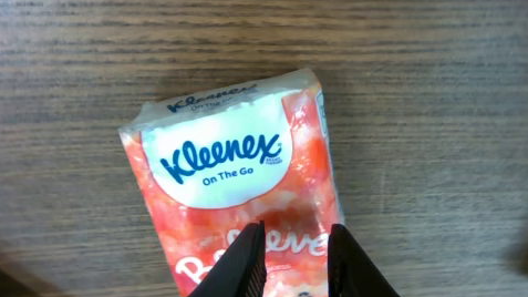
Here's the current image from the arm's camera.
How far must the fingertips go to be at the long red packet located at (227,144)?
3.1 cm
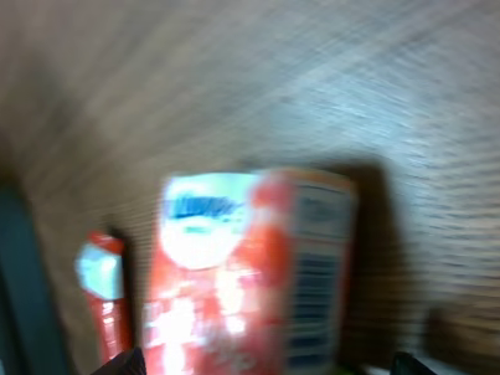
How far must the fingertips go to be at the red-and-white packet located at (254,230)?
3.4 cm
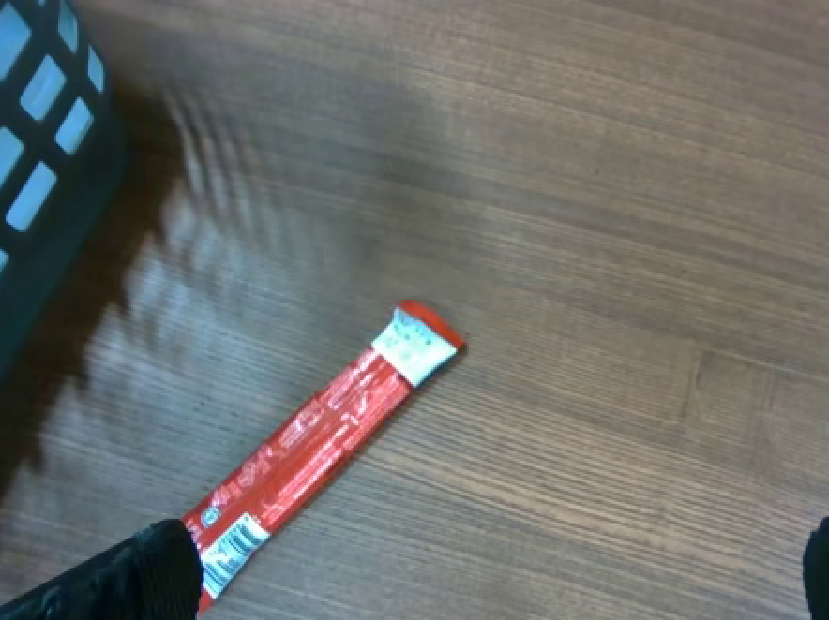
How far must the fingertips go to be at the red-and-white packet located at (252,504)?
18.4 cm
